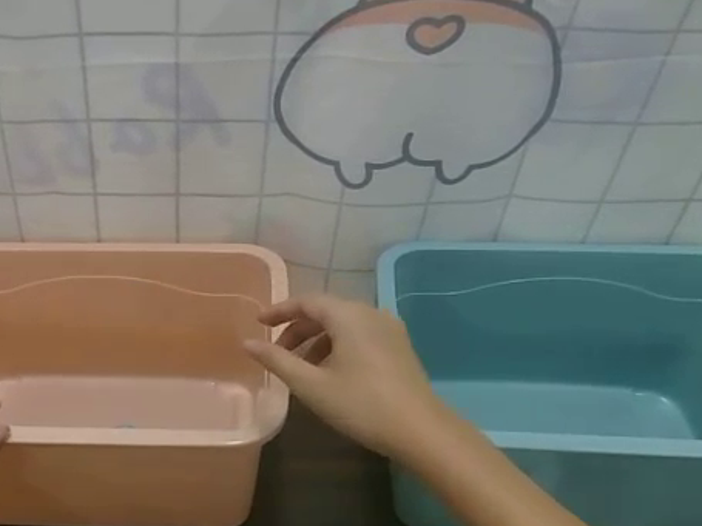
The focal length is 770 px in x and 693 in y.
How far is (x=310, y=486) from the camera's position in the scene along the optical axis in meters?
0.677

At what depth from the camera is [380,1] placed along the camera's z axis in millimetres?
553

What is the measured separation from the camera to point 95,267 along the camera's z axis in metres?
0.632

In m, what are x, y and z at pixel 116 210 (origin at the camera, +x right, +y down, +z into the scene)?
(-0.200, -0.051, 0.646)

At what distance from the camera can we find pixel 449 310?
81.3 centimetres

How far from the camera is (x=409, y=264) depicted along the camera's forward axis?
0.690 metres

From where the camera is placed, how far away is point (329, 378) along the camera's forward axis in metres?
0.405

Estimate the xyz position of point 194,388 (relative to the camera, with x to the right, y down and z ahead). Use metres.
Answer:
(-0.150, 0.133, 0.721)

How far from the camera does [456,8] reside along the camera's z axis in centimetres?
55.1

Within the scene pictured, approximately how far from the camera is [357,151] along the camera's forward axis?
0.613 m

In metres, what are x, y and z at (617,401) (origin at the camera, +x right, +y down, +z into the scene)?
(0.255, 0.152, 0.791)

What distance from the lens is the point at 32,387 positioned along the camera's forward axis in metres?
0.716
